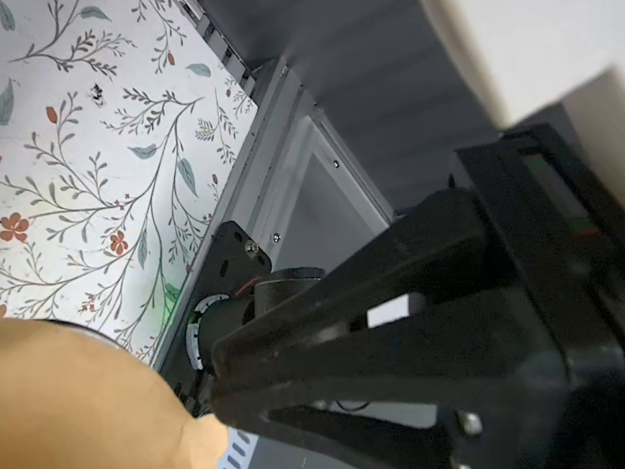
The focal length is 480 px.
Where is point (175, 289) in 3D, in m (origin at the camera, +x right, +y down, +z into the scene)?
(-0.114, 0.043, 0.382)

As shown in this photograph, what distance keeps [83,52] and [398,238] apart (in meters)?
0.316

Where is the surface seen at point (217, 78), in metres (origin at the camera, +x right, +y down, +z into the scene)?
(-0.094, -0.139, 0.460)

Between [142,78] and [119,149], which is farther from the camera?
[142,78]

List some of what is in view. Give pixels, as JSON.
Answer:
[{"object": "coffee filter", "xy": [32, 418]}]

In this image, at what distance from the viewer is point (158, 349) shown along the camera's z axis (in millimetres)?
360

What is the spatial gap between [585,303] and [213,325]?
295 mm

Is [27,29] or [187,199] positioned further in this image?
[187,199]

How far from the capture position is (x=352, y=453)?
0.436 ft

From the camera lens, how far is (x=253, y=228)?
46.9 centimetres

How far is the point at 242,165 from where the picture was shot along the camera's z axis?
18.62 inches

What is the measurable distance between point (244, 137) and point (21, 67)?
220mm

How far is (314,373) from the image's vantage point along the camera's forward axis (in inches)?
4.61

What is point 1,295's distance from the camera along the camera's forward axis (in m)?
0.268

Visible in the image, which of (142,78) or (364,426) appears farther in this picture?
(142,78)

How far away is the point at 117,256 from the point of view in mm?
340

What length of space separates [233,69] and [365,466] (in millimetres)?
450

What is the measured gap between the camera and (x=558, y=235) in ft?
0.384
